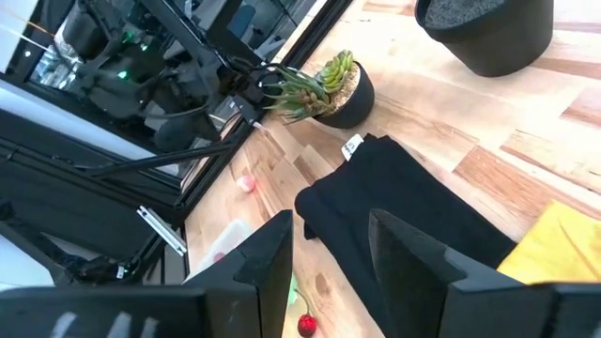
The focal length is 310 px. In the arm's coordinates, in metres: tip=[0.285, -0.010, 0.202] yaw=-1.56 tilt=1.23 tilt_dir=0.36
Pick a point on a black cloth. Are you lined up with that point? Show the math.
Black cloth: pixel (380, 181)
Where the gripper would land if lowered vertically: (522, 331)
Offset right in the picture ≈ -0.077 m
Offset up in the picture ≈ 0.175 m
Picture right, in the arm's axes = (cos(yaw), sin(yaw)) = (cos(-1.56), sin(-1.56)) = (0.011, -1.000)
Picture up, in the arm's axes = (-sin(yaw), cos(yaw)) = (1.000, 0.011)
Move = offset right · picture right + offset up · picture up = -0.077 · (0.011, -1.000) + 0.175 · (1.000, 0.011) = (0.174, 0.079) m
Target = tip + move = (0.285, -0.010) + (0.174, 0.079) = (0.459, 0.069) m
Distance to move = √(0.174² + 0.079²) = 0.191 m
Lined up (within 0.02 m)? 0.191 ≥ 0.02, so no
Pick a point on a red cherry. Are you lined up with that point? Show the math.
Red cherry: pixel (307, 322)
Where the gripper would land if lowered vertically: (522, 331)
Offset right in the picture ≈ -0.202 m
Offset up in the picture ≈ 0.041 m
Picture right, in the arm's axes = (cos(yaw), sin(yaw)) = (cos(-1.56), sin(-1.56)) = (0.011, -1.000)
Picture up, in the arm's axes = (-sin(yaw), cos(yaw)) = (1.000, 0.011)
Move = offset right · picture right + offset up · picture up = -0.202 · (0.011, -1.000) + 0.041 · (1.000, 0.011) = (0.039, 0.202) m
Target = tip + move = (0.285, -0.010) + (0.039, 0.202) = (0.324, 0.192) m
Distance to move = √(0.039² + 0.202²) = 0.206 m
Lined up (within 0.02 m)? 0.206 ≥ 0.02, so no
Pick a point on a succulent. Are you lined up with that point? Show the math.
Succulent: pixel (332, 74)
Where the gripper would land if lowered vertically: (522, 331)
Offset right in the picture ≈ -0.077 m
Offset up in the picture ≈ 0.327 m
Picture right, in the arm's axes = (cos(yaw), sin(yaw)) = (cos(-1.56), sin(-1.56)) = (0.011, -1.000)
Picture up, in the arm's axes = (-sin(yaw), cos(yaw)) = (1.000, 0.011)
Move = offset right · picture right + offset up · picture up = -0.077 · (0.011, -1.000) + 0.327 · (1.000, 0.011) = (0.326, 0.081) m
Target = tip + move = (0.285, -0.010) + (0.326, 0.081) = (0.611, 0.071) m
Distance to move = √(0.326² + 0.081²) = 0.336 m
Lined up (within 0.02 m)? 0.336 ≥ 0.02, so no
